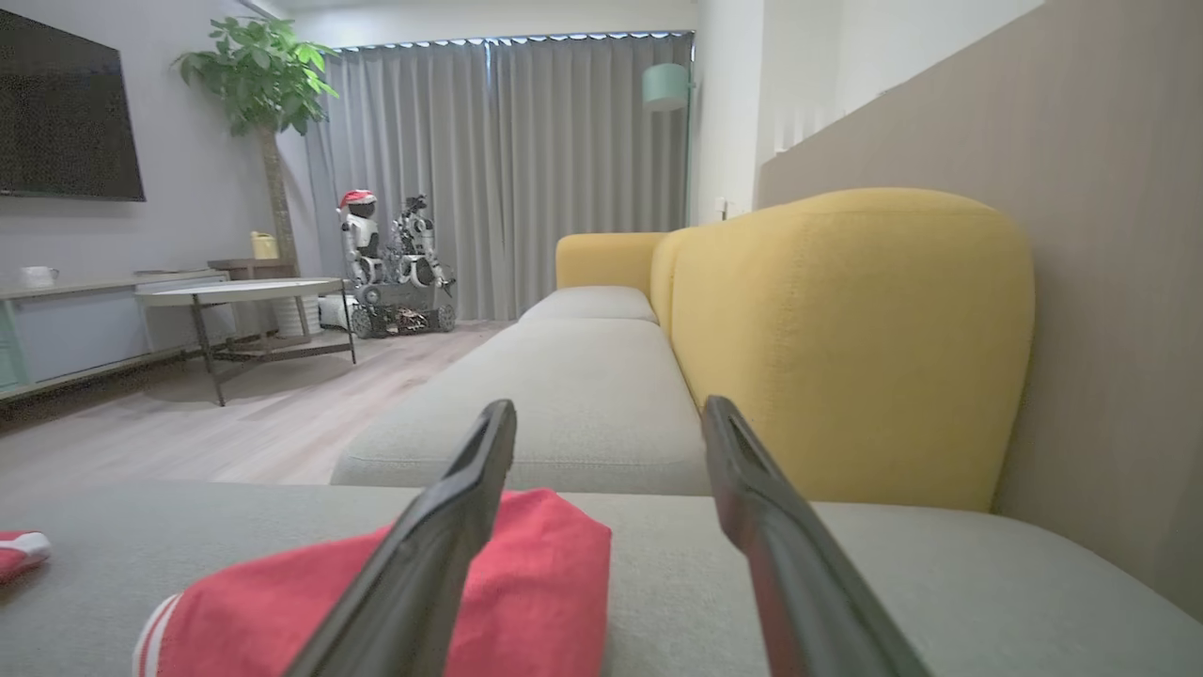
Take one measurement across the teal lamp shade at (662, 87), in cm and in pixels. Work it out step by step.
True size ≈ 28.8 cm
Edge pixels: (643, 87), (689, 87)
Apparent size = 689 - 643 = 46 px
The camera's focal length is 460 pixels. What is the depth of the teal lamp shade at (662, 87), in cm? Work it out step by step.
Depth = focal length · true size / apparent size = 460 · 28.8 / 46 = 288.0 cm
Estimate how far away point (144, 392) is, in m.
2.02
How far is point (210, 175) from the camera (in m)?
2.70
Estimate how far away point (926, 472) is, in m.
0.53
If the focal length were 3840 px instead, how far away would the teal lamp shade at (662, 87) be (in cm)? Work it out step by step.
Depth = focal length · true size / apparent size = 3840 · 28.8 / 46 = 2404.2 cm
